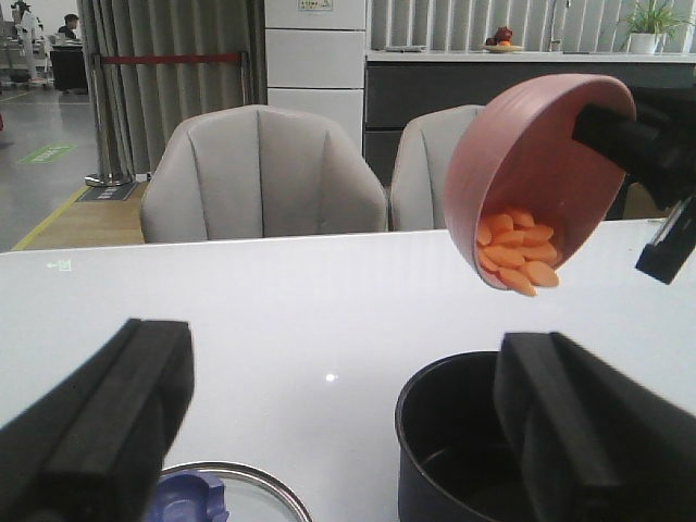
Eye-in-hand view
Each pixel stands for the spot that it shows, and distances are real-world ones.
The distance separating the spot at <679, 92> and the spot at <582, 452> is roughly 0.301 metres.
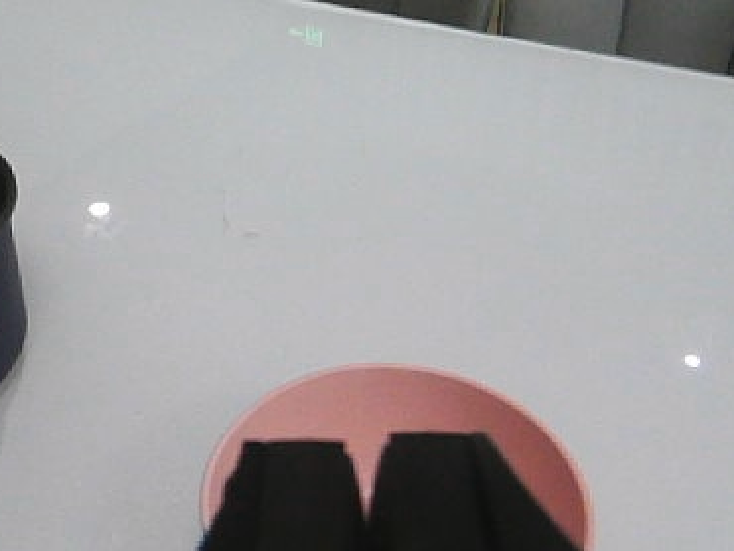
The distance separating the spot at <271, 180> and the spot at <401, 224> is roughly 0.097 metres.
